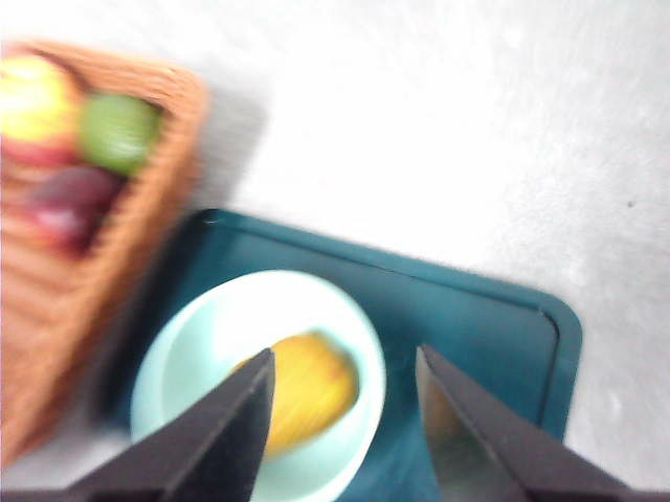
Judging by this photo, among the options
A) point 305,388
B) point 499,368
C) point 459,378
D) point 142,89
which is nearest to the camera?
point 459,378

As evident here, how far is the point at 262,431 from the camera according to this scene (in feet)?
0.356

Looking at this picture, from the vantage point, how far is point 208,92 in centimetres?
39.4

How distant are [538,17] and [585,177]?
0.473ft

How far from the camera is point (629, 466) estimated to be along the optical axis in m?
0.243

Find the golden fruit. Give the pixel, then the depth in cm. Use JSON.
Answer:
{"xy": [309, 388], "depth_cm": 24.5}

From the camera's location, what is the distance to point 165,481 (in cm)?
6.8

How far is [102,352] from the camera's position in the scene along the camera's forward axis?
319 millimetres

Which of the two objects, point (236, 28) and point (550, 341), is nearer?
point (550, 341)

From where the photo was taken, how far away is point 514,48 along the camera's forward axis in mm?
358

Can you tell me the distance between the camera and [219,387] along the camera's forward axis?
9.9 centimetres

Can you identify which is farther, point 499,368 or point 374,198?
point 374,198

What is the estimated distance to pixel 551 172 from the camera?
0.314 metres

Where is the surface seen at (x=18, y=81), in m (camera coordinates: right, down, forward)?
(-0.217, -0.113, 0.315)

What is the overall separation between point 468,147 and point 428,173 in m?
0.034

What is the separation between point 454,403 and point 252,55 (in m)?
0.380

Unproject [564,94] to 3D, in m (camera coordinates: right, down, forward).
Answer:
(0.156, -0.110, 0.335)

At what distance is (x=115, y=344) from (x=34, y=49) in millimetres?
221
